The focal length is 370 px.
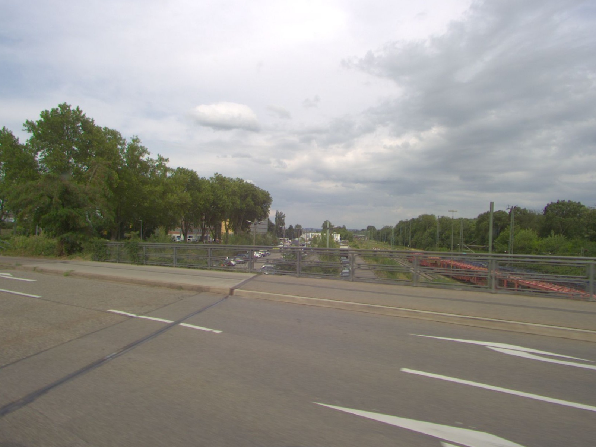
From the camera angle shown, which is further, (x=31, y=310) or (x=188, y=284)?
(x=188, y=284)

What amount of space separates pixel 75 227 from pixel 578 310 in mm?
25938

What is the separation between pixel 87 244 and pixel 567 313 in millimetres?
23996

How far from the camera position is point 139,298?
9.04 meters

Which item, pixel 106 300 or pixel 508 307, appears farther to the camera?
pixel 106 300

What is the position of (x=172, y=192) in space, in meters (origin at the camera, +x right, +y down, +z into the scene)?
(-26.41, -6.25, 76.64)

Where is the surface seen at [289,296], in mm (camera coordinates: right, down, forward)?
(-216, 1769, 9125)

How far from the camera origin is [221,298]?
950 centimetres

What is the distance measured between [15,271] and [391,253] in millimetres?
15468

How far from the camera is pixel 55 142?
5368cm

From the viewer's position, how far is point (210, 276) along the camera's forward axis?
43.5 ft

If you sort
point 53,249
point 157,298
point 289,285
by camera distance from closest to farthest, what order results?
point 157,298 < point 289,285 < point 53,249

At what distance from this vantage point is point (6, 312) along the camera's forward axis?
276 inches

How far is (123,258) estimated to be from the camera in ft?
62.4

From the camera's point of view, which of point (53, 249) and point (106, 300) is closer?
point (106, 300)

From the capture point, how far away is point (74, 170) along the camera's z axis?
53734mm

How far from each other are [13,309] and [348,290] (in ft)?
25.6

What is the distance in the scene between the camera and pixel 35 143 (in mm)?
54234

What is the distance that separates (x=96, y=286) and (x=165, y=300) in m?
3.88

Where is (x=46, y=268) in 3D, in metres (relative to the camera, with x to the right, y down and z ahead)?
(-10.92, 1.87, 15.66)

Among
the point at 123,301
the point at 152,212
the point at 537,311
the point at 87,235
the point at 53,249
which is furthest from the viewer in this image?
the point at 152,212

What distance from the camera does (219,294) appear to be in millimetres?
10207

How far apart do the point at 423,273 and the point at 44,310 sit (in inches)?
374
